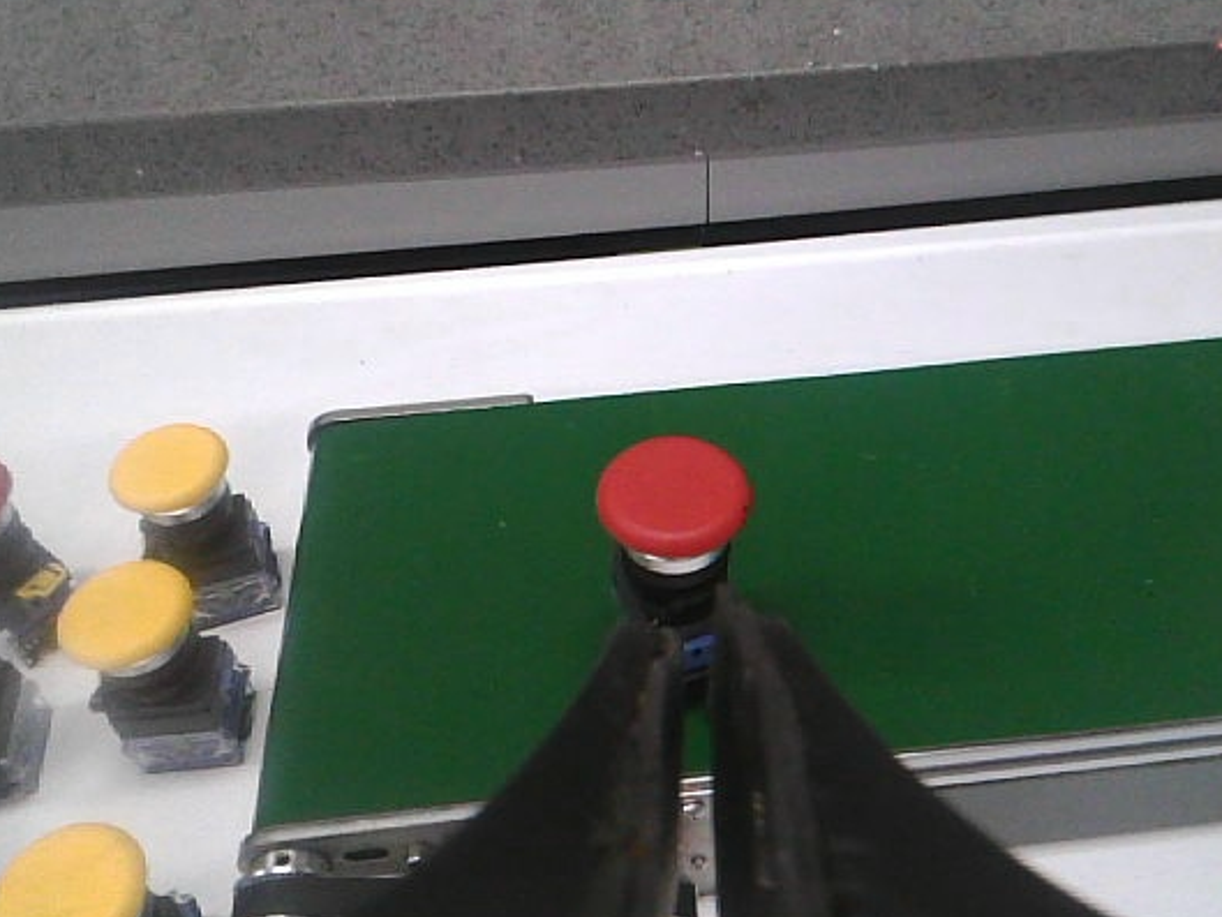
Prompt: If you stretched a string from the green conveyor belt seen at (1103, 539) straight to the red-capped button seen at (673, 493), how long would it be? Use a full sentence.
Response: The distance from the green conveyor belt seen at (1103, 539) to the red-capped button seen at (673, 493) is 15.1 cm.

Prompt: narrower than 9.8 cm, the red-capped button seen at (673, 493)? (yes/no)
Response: yes

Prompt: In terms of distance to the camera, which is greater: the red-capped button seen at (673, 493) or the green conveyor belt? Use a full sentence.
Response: Comparing the red-capped button seen at (673, 493) with the green conveyor belt, the object at greater depth is the green conveyor belt.

